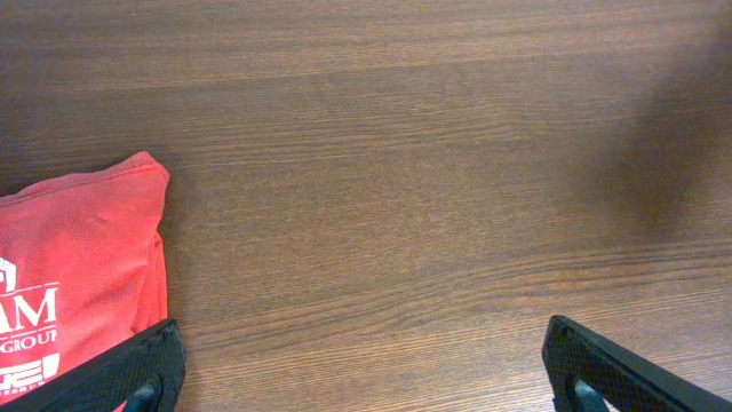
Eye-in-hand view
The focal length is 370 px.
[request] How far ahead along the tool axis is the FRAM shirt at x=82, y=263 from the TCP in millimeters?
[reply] 160
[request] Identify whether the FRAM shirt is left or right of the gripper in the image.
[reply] left
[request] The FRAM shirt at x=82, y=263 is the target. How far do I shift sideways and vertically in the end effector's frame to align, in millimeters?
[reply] 215 left, 89 down
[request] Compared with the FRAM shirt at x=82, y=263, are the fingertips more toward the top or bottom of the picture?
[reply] bottom
